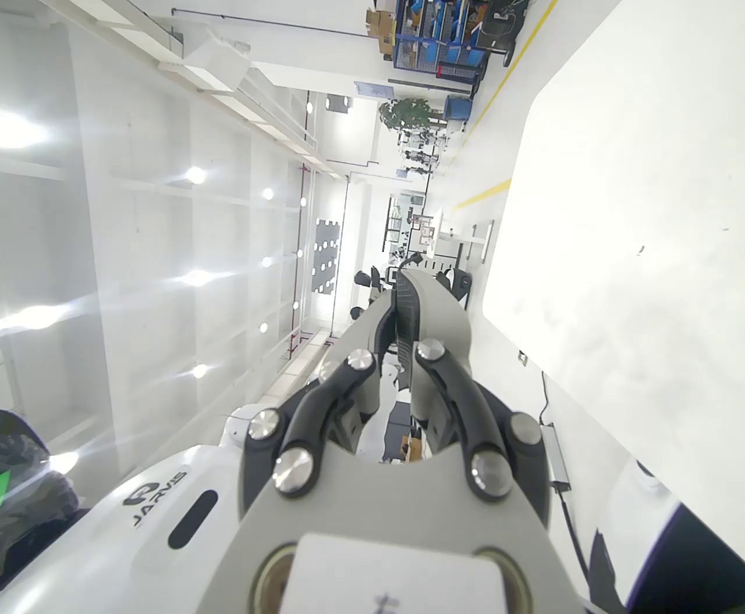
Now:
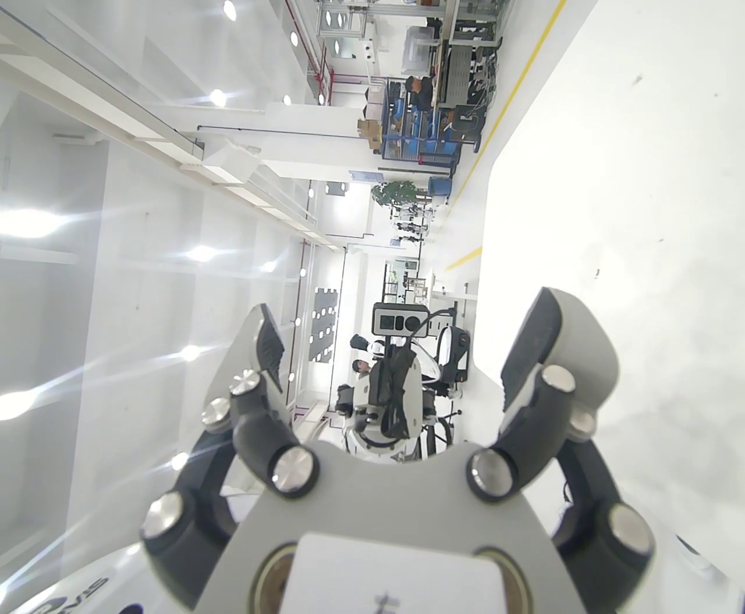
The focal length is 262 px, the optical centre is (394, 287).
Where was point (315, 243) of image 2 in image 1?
[315, 170]
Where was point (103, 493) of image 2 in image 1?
[136, 393]
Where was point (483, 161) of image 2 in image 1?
[514, 79]
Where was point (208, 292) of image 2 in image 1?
[207, 218]
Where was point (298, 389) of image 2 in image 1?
[303, 317]
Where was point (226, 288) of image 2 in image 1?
[225, 214]
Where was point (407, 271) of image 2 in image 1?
[412, 206]
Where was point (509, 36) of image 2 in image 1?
out of view
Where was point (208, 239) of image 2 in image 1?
[200, 158]
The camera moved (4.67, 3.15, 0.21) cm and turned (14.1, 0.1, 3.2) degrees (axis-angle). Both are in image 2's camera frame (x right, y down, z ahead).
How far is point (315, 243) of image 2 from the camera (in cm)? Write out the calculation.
Same point in image 1: (315, 170)
Lens distortion: small
With the camera's turn undone = (315, 170) rotated by (-14.1, -0.1, -3.2) degrees = (316, 245)
Disparity in y = 245 - 243 = 2 px, too small to triangulate
Depth ≈ 839.7 cm
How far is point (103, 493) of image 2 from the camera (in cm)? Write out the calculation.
Same point in image 1: (136, 393)
Lens distortion: small
With the camera's turn undone = (136, 393) rotated by (-14.1, -0.1, -3.2) degrees = (104, 496)
Disparity in y = 496 - 493 = 3 px, too small to triangulate
Depth ≈ 379.1 cm
